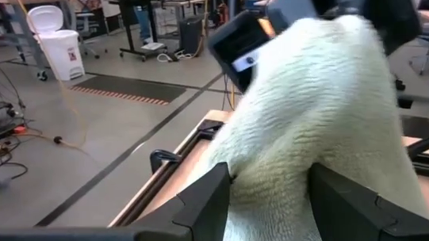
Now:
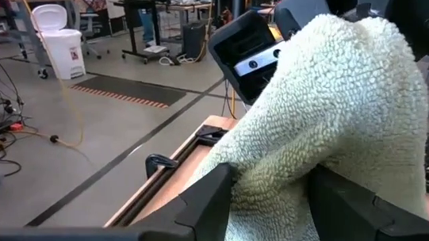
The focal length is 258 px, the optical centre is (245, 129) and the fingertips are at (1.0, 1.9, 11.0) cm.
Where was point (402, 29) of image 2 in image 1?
[377, 24]
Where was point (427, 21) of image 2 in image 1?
[400, 14]
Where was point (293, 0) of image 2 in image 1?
[282, 0]
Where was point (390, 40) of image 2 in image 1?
[364, 34]
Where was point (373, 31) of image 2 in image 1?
[350, 26]
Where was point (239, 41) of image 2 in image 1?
[235, 40]
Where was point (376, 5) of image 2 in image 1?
[354, 3]
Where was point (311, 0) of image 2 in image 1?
out of view
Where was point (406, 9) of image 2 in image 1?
[379, 7]
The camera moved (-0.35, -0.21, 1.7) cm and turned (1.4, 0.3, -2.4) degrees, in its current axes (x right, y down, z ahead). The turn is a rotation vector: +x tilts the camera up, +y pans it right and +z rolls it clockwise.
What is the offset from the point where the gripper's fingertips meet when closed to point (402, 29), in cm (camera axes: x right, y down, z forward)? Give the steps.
Match in image 1: (377, 24)
Lens distortion: small
Corrected for the turn = (377, 24) rotated by (-1.4, -0.3, 2.4) degrees = (378, 37)
Parallax in x = 378 - 402 = -24 px
Pixels from centre = 378 - 245 = 133 px
Depth = (focal length × move right - pixels from centre × move ahead) / parallax = (258 × (-0.35) - 133 × 1.7) / (-24) = (-90.3 - 226.1) / (-24) = -316.4 / (-24) = 13.2 cm
Right of the camera = (x - centre x) × depth / focal length = (402 - 245) × 13.2 / 258 = 8.0 cm
Down from the camera = (y - centre y) × depth / focal length = (29 - 129) × 13.2 / 258 = -5.1 cm
Offset = (right, down, depth) - fingertips = (8.0, -5.1, 13.2) - (1.0, 1.9, 11.0) = (7.0, -7.0, 2.2) cm
If I closed now, would that point be between the fingertips? no
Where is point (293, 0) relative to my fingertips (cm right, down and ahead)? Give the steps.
Match in image 1: (282, 0)
Lens distortion: small, but the shift is too small to rely on once the turn is undone
Depth ≈ 13.8 cm
Right of the camera = (x - centre x) × depth / focal length = (293 - 245) × 13.8 / 258 = 2.6 cm
Down from the camera = (y - centre y) × depth / focal length = (0 - 129) × 13.8 / 258 = -6.9 cm
Offset = (right, down, depth) - fingertips = (2.6, -6.9, 13.8) - (1.0, 1.9, 11.0) = (1.6, -8.8, 2.8) cm
If I closed now, would that point be between the fingertips? no
